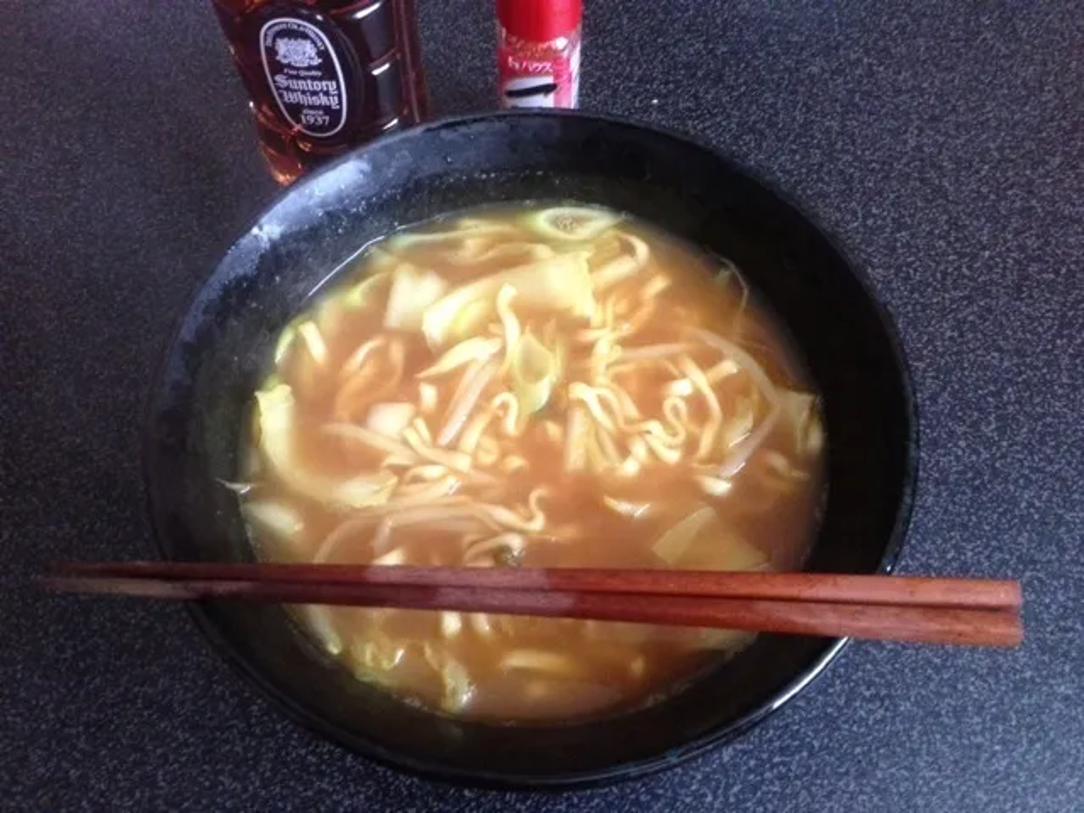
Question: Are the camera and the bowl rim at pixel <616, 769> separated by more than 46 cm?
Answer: no

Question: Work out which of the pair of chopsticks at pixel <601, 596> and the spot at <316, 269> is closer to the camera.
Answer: The pair of chopsticks at pixel <601, 596>, I think.

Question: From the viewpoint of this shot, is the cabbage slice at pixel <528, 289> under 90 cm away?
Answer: yes

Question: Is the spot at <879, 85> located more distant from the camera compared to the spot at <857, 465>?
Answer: yes

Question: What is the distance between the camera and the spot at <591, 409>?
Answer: The camera is 44.1 cm from the spot at <591, 409>.

